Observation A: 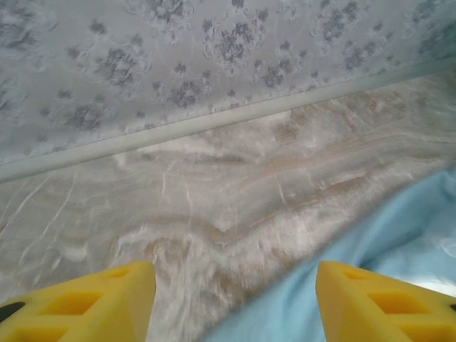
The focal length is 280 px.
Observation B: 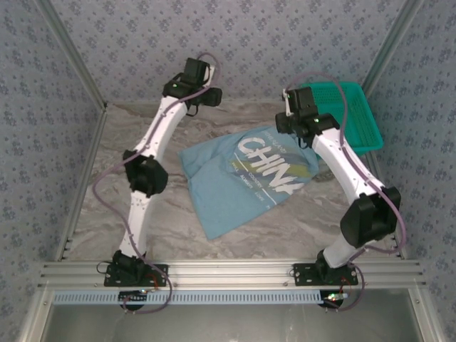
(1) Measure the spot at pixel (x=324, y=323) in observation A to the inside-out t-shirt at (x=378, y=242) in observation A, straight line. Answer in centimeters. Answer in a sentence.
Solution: The distance of the spot at pixel (x=324, y=323) in observation A from the inside-out t-shirt at (x=378, y=242) in observation A is about 25.4 cm.
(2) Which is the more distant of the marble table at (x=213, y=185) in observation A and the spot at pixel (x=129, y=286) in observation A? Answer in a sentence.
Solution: Seen from the camera, of the marble table at (x=213, y=185) in observation A and the spot at pixel (x=129, y=286) in observation A the further one is the marble table at (x=213, y=185) in observation A.
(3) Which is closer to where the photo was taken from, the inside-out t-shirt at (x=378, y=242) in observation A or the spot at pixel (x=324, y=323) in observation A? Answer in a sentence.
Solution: Checking the inside-out t-shirt at (x=378, y=242) in observation A against the spot at pixel (x=324, y=323) in observation A, the one with less depth is the spot at pixel (x=324, y=323) in observation A.
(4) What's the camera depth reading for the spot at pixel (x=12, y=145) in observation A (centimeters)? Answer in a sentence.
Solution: The range from the camera to the spot at pixel (x=12, y=145) in observation A is 31.5 cm.
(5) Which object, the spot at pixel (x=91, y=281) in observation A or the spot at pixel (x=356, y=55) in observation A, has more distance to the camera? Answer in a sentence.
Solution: Seen from the camera, of the spot at pixel (x=91, y=281) in observation A and the spot at pixel (x=356, y=55) in observation A the further one is the spot at pixel (x=356, y=55) in observation A.
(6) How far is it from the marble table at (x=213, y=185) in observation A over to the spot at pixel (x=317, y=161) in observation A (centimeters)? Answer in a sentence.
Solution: The straight-line distance between the marble table at (x=213, y=185) in observation A and the spot at pixel (x=317, y=161) in observation A is 13.1 cm.
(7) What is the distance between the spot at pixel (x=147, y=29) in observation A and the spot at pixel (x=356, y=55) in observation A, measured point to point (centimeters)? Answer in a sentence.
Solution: The actual distance between the spot at pixel (x=147, y=29) in observation A and the spot at pixel (x=356, y=55) in observation A is close to 26.4 cm.
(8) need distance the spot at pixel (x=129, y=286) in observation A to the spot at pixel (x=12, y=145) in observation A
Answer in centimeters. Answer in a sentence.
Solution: The distance separating the spot at pixel (x=129, y=286) in observation A and the spot at pixel (x=12, y=145) in observation A is roughly 33.3 cm.
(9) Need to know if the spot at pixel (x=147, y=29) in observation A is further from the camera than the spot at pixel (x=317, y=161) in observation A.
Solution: No.
